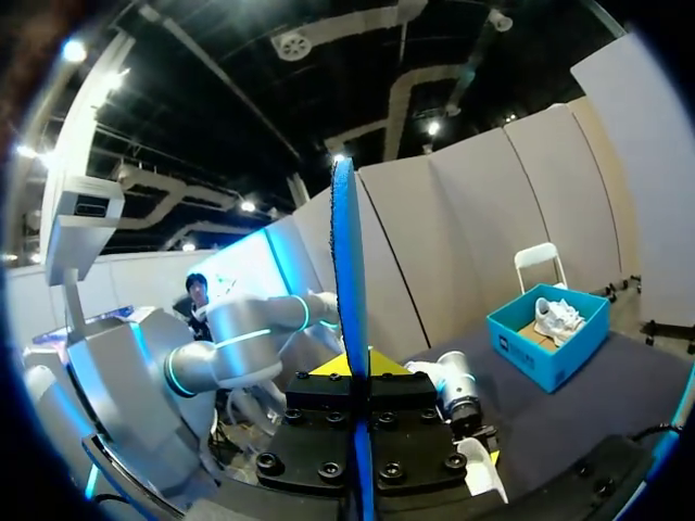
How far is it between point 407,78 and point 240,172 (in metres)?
3.820

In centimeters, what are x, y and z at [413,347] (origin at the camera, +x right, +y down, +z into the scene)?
(41.9, 67.1, 178.3)

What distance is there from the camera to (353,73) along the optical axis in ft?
9.304

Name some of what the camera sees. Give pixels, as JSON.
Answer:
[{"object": "insole", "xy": [349, 283]}]

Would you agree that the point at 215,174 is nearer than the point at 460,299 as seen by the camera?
No

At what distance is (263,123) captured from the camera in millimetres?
3135

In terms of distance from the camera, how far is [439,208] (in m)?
1.831

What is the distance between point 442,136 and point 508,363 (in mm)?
5279

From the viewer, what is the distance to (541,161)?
1397mm

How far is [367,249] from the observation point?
1.762 meters

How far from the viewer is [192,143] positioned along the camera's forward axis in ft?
8.519

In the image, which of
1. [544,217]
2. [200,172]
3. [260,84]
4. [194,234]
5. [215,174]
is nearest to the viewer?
[544,217]

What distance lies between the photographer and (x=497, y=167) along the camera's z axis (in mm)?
1630

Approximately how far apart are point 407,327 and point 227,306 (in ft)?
5.162

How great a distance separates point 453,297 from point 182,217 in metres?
5.335

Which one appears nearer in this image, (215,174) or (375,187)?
(375,187)

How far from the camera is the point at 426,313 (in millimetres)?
1742

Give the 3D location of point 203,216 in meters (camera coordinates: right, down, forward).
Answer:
(-3.674, -1.167, 4.266)
